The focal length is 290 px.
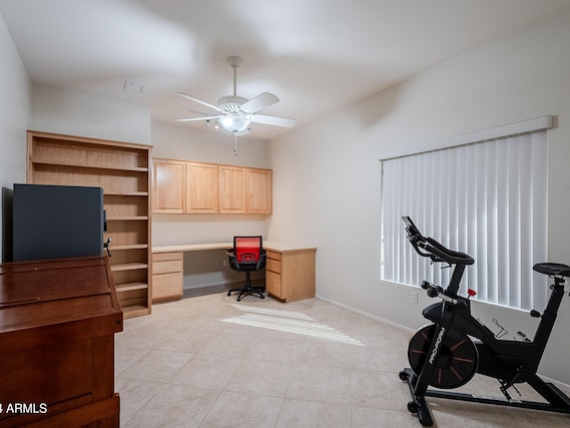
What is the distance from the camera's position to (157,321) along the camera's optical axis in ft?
11.6

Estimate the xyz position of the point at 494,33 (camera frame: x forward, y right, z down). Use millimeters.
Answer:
(2357, 1742, -1498)

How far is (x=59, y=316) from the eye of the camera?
0.92m

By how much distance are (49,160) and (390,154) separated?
12.6ft

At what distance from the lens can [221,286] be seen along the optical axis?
208 inches

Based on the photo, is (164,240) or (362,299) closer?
(362,299)

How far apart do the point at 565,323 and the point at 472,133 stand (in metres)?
1.63

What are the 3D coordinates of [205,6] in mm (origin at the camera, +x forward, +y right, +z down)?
(2126, -566, -1496)

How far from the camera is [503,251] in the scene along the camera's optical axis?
2406 millimetres

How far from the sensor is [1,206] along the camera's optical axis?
2302 millimetres

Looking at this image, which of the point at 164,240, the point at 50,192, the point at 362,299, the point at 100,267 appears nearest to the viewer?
the point at 100,267

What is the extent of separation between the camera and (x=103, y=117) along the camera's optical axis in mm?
3819

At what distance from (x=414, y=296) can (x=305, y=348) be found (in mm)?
1288

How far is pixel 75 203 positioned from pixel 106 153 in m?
1.66

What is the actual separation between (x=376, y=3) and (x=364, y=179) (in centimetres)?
197

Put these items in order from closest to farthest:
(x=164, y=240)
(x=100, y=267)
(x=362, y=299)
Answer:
1. (x=100, y=267)
2. (x=362, y=299)
3. (x=164, y=240)

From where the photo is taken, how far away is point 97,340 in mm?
908

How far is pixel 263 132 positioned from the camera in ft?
17.2

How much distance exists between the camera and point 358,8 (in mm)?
2098

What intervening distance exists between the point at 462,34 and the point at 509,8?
1.16ft

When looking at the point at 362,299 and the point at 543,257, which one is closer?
the point at 543,257

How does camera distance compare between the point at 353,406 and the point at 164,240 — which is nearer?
the point at 353,406

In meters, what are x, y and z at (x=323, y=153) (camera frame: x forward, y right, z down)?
(4.38, 0.58, -0.91)
